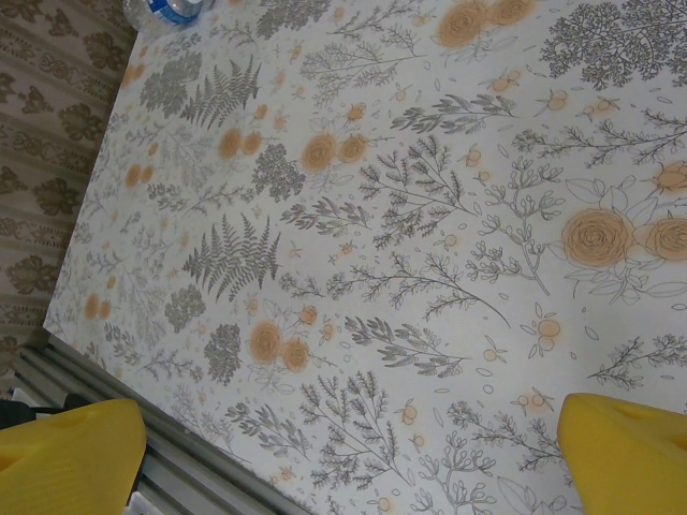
Range to the spot at (508,58)? Reply in plain English.
The distance from the camera to the spot at (508,58) is 32.9 cm.

Which is closer to where the photo was taken from, the spot at (409,239) or the spot at (506,372)? Reply in plain English.
When the spot at (409,239) and the spot at (506,372) are compared by distance to the camera, the closer is the spot at (506,372).

Please compare the spot at (38,74) and the spot at (233,296) and say which is nearer to the camera. Reply in plain English.
Of the spot at (233,296) and the spot at (38,74), the one nearer the lens is the spot at (233,296).

How much is the distance from the spot at (443,398) to the spot at (409,239)? Reply in plain English.
The actual distance between the spot at (443,398) and the spot at (409,239) is close to 12.5 cm.

What's the range from the camera to the spot at (443,398)? Reply in plain English.
From the look of it, the spot at (443,398) is 29.9 cm from the camera.

i need the depth for the spot at (268,87)
Reply in plain English.
The depth of the spot at (268,87) is 49.1 cm.

how far the spot at (233,296) from the spot at (508,58)
Reply in plain English.
The spot at (233,296) and the spot at (508,58) are 33.9 cm apart.

